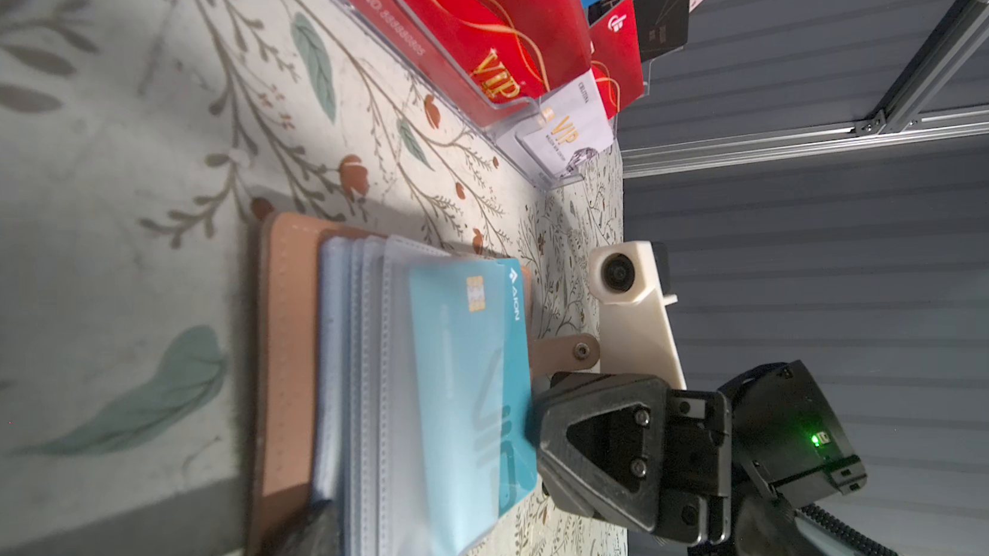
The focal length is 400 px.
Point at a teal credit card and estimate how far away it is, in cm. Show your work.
Location: (469, 324)
Edges: (464, 261), (485, 532)
Span in pixels = √((485 - 464)² + (532 - 261)²) = 272 px
Actual span ≈ 8.6 cm
Depth = focal length · actual span / span in pixels = 400 · 8.6 / 272 = 12.6 cm
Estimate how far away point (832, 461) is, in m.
0.226
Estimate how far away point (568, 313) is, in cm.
35.0
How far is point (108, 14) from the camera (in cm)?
6.5
